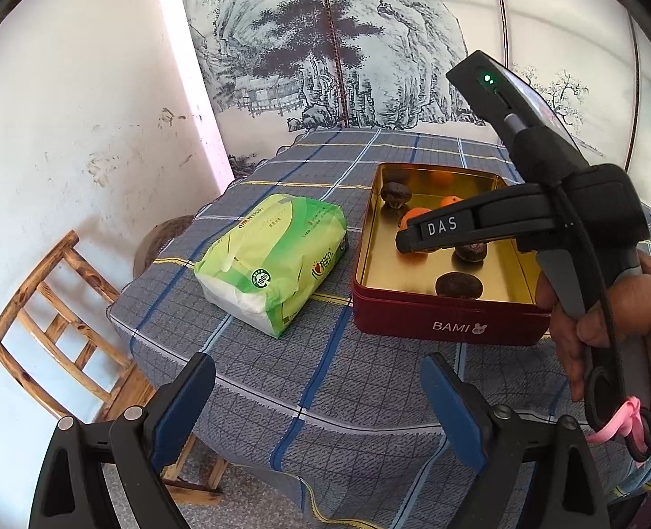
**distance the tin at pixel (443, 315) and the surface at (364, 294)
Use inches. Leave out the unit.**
2.3

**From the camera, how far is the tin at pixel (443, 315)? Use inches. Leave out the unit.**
7.0

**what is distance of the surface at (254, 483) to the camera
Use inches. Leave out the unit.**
23.0

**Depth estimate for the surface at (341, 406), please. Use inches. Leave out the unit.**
6.7

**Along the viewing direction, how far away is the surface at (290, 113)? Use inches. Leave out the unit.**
31.3

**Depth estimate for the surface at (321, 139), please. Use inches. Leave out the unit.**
25.0

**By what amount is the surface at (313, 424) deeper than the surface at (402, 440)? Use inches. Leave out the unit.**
1.3

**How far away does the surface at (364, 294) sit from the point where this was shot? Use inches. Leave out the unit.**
7.4

